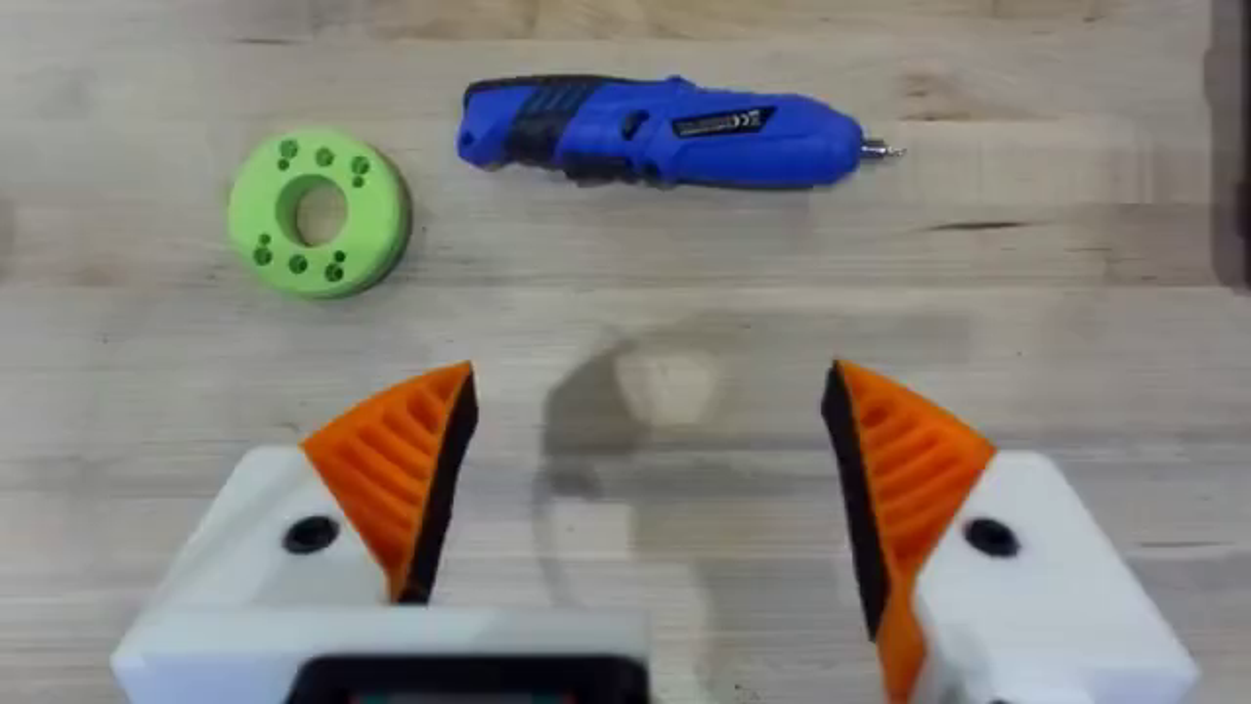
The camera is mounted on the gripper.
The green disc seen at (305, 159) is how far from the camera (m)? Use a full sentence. In camera coordinates, the green disc seen at (305, 159) has a depth of 0.373 m.
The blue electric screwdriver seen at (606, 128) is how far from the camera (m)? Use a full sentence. In camera coordinates, the blue electric screwdriver seen at (606, 128) has a depth of 0.354 m.
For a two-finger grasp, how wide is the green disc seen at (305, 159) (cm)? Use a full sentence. Width-wise, the green disc seen at (305, 159) comes in at 9.2 cm.
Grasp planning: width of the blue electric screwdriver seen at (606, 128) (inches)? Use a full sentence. Side to side, the width of the blue electric screwdriver seen at (606, 128) is about 2.0 in.
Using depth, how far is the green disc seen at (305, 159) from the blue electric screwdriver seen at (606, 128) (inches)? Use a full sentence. From the green disc seen at (305, 159) to the blue electric screwdriver seen at (606, 128) it is 6.3 in.
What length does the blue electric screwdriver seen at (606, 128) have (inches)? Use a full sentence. The longest measurement of the blue electric screwdriver seen at (606, 128) is around 7.9 in.
